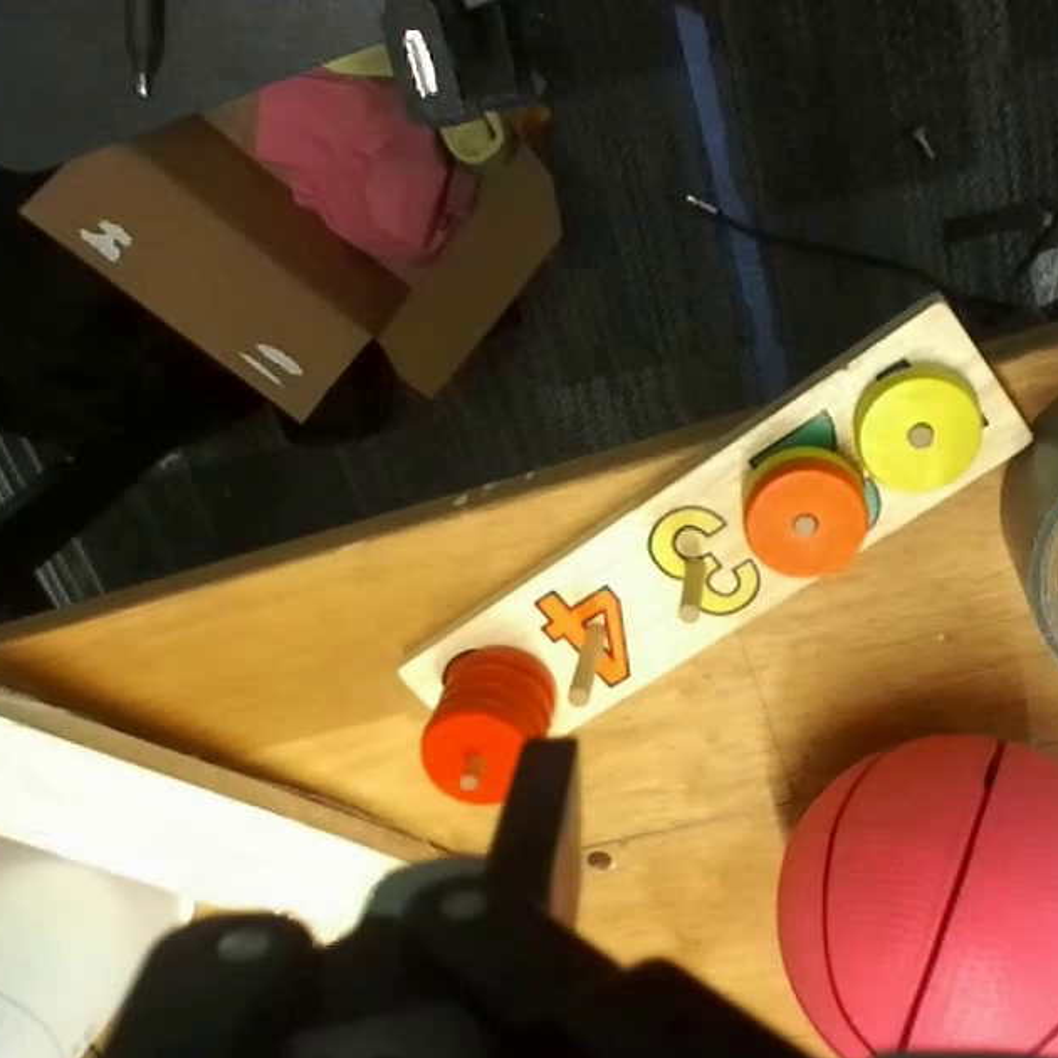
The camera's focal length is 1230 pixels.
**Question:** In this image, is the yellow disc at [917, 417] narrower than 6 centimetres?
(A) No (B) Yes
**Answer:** (B) Yes

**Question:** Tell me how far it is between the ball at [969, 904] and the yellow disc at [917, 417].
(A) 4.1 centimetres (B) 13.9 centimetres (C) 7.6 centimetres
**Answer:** (B) 13.9 centimetres

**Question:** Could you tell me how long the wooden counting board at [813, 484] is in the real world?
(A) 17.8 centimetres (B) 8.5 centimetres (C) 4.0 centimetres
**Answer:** (A) 17.8 centimetres

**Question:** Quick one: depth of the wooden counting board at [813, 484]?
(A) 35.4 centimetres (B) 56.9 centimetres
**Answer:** (A) 35.4 centimetres

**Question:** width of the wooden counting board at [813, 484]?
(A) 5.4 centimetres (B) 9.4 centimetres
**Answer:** (A) 5.4 centimetres

